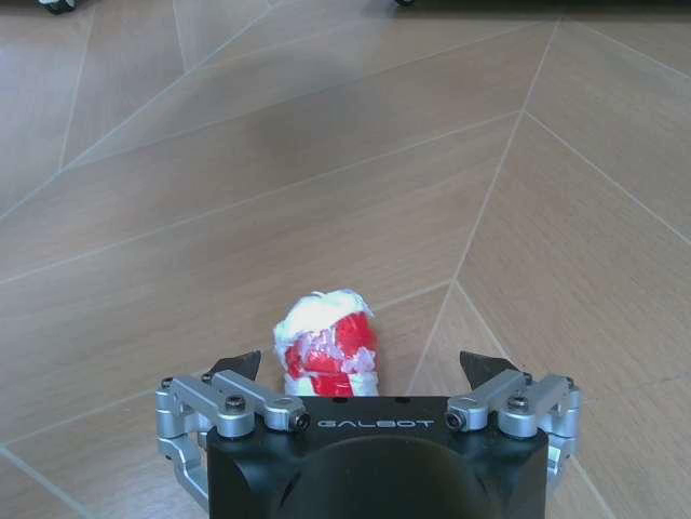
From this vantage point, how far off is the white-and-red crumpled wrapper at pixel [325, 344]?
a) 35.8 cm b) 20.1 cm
b
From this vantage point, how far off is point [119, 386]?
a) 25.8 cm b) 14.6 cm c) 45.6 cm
a
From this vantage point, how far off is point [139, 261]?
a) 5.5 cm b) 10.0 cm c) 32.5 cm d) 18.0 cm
c
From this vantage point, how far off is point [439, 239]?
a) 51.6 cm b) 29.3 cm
b
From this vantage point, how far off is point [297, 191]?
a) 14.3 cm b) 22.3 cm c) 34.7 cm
c
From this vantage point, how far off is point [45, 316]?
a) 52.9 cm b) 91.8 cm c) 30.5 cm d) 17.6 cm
c
